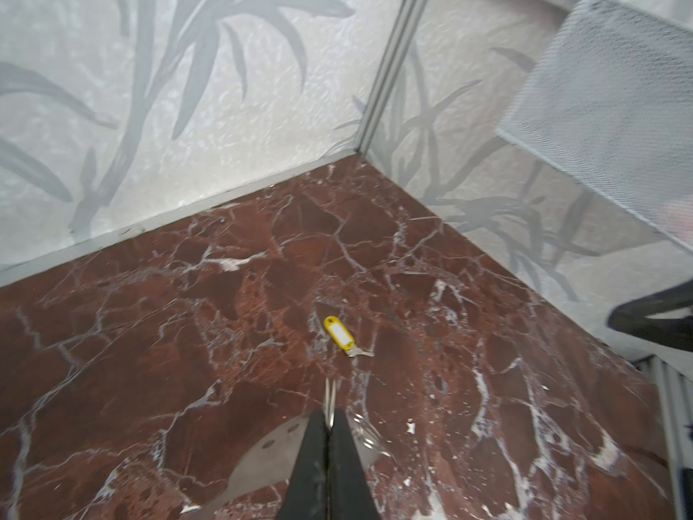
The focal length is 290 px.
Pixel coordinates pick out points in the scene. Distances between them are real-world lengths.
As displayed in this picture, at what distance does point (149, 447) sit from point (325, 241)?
0.330 meters

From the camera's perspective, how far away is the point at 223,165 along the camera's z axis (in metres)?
0.468

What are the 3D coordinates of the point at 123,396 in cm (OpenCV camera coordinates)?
(-20.9, 11.9, 26.0)

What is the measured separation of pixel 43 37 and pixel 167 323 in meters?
0.264

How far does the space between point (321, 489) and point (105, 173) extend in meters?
0.416

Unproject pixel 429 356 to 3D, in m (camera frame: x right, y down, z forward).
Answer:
(0.113, 0.125, 0.412)

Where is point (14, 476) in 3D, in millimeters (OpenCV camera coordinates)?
(-253, 153, 207)

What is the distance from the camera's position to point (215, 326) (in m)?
0.330

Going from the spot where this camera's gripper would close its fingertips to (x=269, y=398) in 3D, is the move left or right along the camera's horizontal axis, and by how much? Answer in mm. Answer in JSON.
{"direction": "left", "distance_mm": 76}

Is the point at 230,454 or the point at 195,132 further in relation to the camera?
the point at 195,132

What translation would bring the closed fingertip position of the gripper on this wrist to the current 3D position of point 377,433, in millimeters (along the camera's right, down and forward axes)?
(39, 127, 229)

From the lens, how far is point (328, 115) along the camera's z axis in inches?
24.05

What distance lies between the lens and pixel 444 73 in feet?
1.991

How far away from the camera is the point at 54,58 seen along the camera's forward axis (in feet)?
0.807

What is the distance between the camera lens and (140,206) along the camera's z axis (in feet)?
1.280

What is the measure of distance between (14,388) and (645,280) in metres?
0.896

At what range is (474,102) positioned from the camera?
0.600 m

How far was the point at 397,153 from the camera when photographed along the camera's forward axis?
2.407ft

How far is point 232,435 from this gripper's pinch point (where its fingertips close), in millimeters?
232

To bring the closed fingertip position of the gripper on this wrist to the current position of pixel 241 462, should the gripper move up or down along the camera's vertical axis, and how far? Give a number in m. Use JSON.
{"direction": "down", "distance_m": 0.123}

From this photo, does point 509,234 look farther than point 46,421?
Yes

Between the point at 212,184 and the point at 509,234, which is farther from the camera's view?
the point at 509,234

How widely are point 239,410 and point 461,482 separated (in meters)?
0.248

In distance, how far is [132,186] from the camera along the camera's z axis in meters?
0.366

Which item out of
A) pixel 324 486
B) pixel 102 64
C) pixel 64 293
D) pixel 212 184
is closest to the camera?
pixel 324 486

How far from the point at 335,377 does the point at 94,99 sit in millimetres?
380

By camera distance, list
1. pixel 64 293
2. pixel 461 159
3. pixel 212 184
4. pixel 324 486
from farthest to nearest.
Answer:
pixel 461 159 > pixel 212 184 > pixel 64 293 > pixel 324 486
